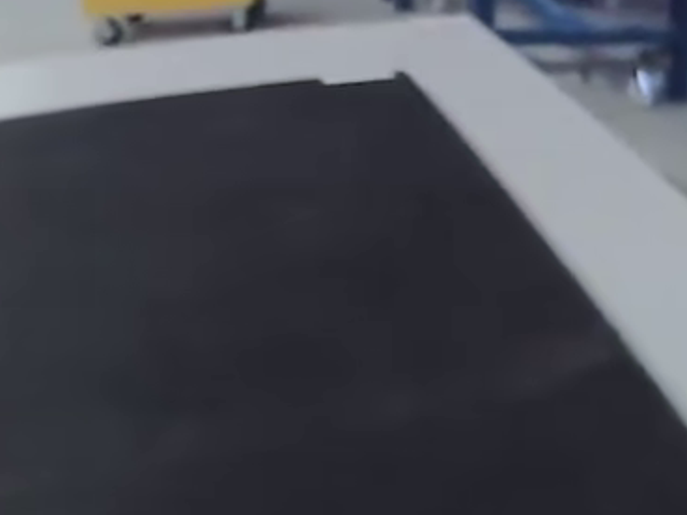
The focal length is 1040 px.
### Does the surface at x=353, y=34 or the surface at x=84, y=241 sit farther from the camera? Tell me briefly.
That would be the surface at x=353, y=34.

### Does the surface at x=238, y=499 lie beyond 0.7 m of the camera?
No.

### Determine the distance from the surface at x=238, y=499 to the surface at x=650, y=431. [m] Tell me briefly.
About 0.183 m, straight-line.

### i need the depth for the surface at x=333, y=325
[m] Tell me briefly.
Close to 0.533 m.

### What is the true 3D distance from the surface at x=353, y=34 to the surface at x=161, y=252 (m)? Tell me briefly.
Estimated: 0.542 m.

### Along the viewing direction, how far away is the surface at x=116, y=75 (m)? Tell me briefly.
Somewhere near 0.999 m.

